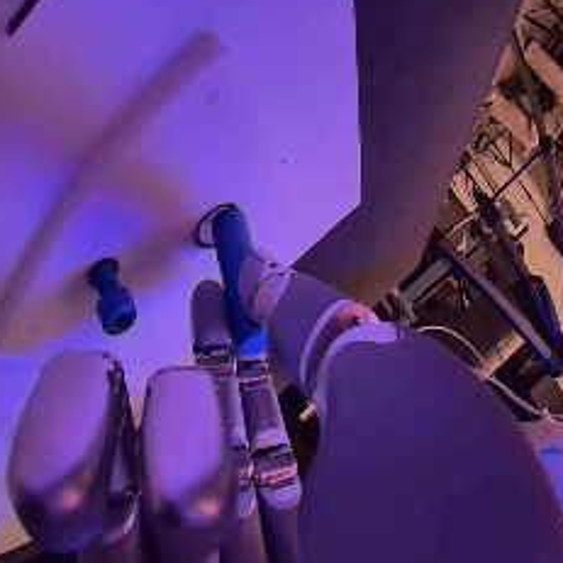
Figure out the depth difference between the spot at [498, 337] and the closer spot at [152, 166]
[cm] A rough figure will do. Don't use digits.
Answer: One hundred sixteen centimetres
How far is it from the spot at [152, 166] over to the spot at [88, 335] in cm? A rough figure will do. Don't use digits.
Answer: Seven centimetres
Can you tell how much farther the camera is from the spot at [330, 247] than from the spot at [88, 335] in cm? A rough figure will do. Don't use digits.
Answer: Fourteen centimetres
